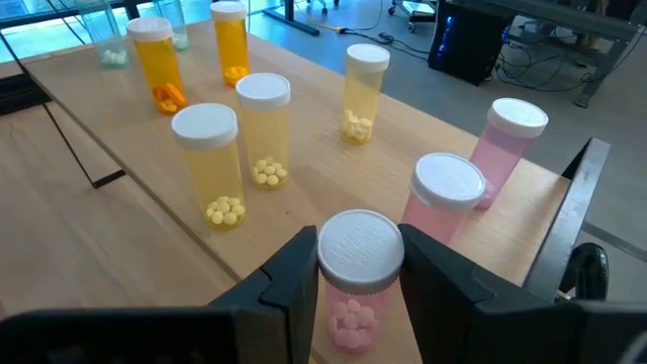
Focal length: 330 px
Let me know the depth of the pink bottle at (353, 303). (in inches)
3.8 inches

Let me know the depth of the spot at pixel (627, 131). (in inches)
84.9 inches

Let me know the depth of the spot at pixel (159, 301). (in inches)
11.4 inches

Let me know the depth of the spot at pixel (515, 48). (in inches)
107.8 inches

Let me know the depth of the spot at pixel (609, 181). (in inches)
70.1 inches

Let me know the depth of the spot at pixel (296, 314). (in inches)
2.7 inches

Next, the distance between the pink bottle at (353, 303) and the spot at pixel (627, 131). (in inches)
113.3 inches

Check if the spot at pixel (287, 93) is closer to camera than the spot at pixel (580, 58).
yes

